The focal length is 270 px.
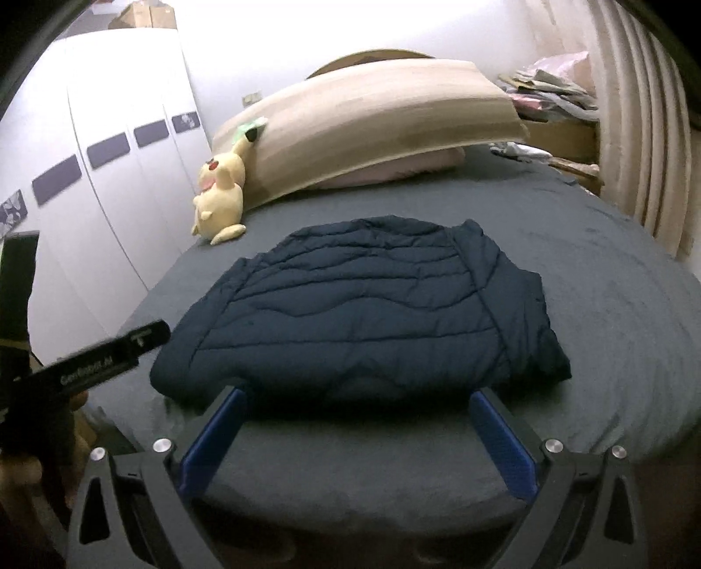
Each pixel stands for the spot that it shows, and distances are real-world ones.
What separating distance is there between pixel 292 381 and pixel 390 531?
15.5cm

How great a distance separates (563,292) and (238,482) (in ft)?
1.467

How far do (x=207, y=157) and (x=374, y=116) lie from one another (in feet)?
5.563

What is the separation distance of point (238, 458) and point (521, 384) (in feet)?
0.904

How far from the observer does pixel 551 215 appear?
459 millimetres

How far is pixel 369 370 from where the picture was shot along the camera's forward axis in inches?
8.82

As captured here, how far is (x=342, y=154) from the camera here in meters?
0.740

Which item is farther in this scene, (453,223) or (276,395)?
(453,223)

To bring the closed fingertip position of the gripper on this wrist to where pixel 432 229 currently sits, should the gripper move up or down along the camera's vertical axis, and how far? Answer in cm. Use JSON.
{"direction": "up", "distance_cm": 15.6}

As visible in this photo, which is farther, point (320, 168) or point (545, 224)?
point (320, 168)

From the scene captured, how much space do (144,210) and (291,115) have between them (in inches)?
44.46

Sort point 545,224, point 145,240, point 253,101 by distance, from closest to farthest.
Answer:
point 545,224
point 145,240
point 253,101

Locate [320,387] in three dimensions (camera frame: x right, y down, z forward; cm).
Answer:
(-3.1, 7.1, 22.6)

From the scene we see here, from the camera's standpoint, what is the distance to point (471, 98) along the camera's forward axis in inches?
22.56

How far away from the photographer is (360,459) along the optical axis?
0.663ft

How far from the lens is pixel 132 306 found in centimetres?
109.8

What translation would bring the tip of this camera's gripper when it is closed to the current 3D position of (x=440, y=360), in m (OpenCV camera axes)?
(0.071, 0.009, 0.087)

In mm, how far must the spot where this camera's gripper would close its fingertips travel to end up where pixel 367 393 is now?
99

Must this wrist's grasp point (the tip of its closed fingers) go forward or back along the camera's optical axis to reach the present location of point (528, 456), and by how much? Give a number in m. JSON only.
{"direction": "back", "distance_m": 0.069}

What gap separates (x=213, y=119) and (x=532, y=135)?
2.257m

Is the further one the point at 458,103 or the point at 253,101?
the point at 253,101

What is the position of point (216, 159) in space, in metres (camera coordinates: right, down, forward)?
(-0.422, -0.446, 0.647)

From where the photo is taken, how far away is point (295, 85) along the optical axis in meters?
0.755

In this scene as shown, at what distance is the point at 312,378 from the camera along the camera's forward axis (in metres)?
0.227

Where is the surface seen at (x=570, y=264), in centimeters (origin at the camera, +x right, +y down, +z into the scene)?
(34.7, -6.8, 32.6)

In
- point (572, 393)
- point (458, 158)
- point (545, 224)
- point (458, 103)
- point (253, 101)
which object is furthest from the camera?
point (253, 101)

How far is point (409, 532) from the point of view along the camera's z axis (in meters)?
0.147
